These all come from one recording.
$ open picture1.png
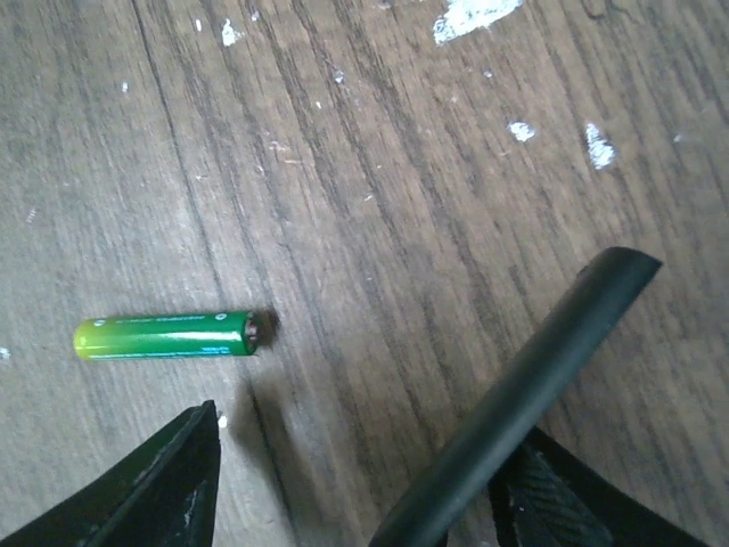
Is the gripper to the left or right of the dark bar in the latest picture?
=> left
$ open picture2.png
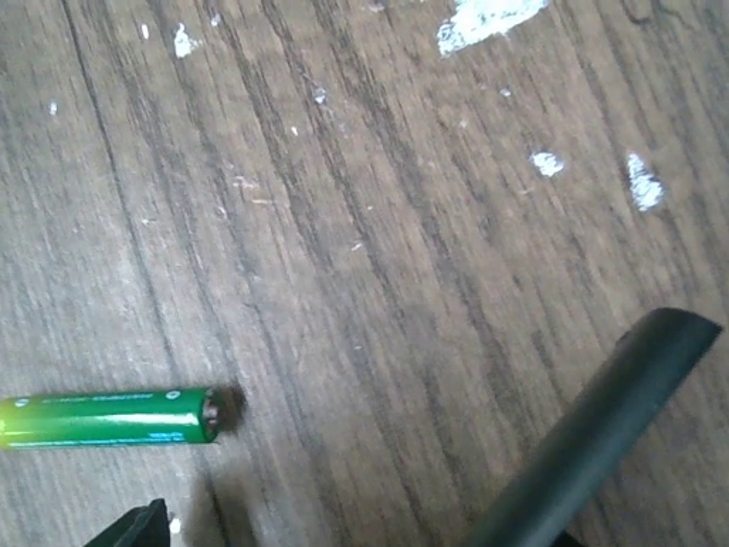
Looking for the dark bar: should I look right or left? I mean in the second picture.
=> right
